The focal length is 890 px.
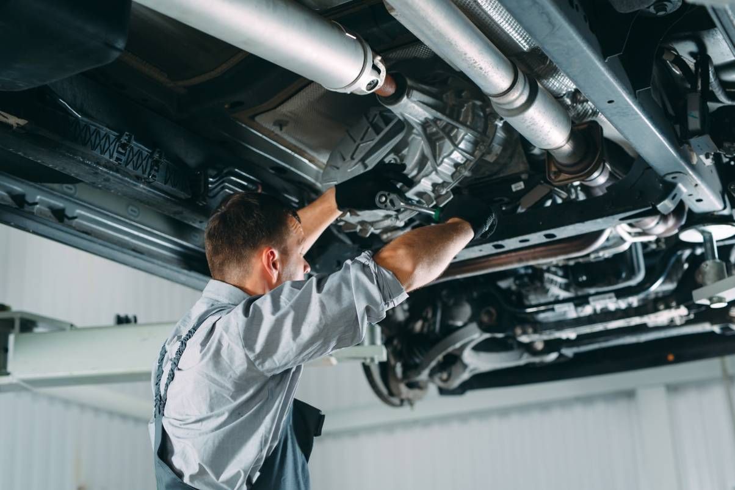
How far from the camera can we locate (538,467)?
712cm

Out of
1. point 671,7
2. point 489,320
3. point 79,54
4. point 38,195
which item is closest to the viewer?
point 79,54

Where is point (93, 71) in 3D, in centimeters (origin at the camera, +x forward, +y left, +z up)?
(275, 85, 54)

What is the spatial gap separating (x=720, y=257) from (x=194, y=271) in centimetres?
236

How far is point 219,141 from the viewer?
10.3 feet

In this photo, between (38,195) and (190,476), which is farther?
(38,195)

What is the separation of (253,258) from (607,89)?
1.07 meters

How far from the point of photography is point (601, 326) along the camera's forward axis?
4.43 m

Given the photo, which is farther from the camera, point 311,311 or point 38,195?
point 38,195

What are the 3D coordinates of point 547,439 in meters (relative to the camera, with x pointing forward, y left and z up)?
(7.17, -1.46, -1.57)

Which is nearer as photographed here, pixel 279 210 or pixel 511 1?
pixel 511 1

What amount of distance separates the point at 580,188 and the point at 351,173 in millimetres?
887

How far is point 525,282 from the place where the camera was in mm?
4191

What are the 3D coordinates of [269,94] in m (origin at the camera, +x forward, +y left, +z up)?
(2.88, 0.32, 0.49)

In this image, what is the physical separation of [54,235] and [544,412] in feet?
17.1

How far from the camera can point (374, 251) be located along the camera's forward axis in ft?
11.2

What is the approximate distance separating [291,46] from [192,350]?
79 cm

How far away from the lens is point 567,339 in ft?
16.2

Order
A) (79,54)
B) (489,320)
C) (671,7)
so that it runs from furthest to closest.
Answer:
1. (489,320)
2. (671,7)
3. (79,54)

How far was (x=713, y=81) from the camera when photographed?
279 cm

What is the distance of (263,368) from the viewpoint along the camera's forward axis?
6.96 feet

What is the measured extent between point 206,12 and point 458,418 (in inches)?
248

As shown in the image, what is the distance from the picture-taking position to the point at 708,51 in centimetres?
274
